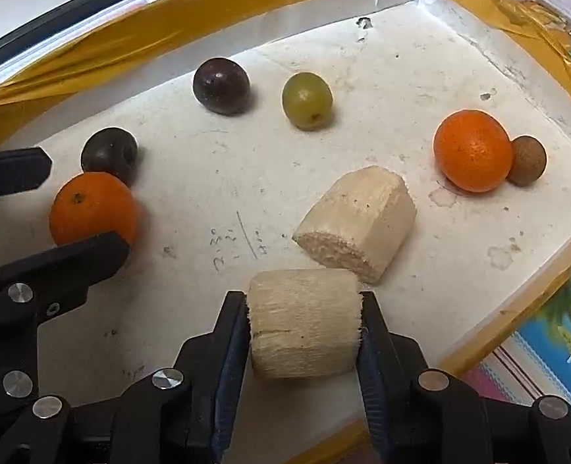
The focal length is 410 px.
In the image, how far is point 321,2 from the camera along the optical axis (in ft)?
0.667

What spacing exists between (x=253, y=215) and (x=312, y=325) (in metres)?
0.073

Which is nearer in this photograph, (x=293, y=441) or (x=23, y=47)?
(x=293, y=441)

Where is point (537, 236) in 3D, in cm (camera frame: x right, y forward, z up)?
(11.0, 15.3, -0.4)

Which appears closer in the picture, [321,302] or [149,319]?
[321,302]

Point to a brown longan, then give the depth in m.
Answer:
[527,161], 0.151 m

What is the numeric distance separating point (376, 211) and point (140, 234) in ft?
0.304

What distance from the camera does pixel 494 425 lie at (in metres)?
0.067

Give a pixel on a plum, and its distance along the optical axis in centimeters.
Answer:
(221, 85), 17.2 centimeters

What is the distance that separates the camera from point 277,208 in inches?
6.40

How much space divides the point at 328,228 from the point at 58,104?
14.6 cm

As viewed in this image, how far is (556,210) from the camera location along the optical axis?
158 millimetres

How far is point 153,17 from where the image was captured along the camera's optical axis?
166 mm

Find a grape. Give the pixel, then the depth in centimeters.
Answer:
[308,100], 16.8 centimeters

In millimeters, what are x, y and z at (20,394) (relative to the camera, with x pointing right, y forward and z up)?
(-55, 67, -35)

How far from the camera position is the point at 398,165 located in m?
0.172

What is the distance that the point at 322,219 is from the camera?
0.430 feet

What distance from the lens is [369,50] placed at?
208 millimetres

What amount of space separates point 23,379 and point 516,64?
0.255 meters

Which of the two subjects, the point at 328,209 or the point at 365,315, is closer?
the point at 365,315
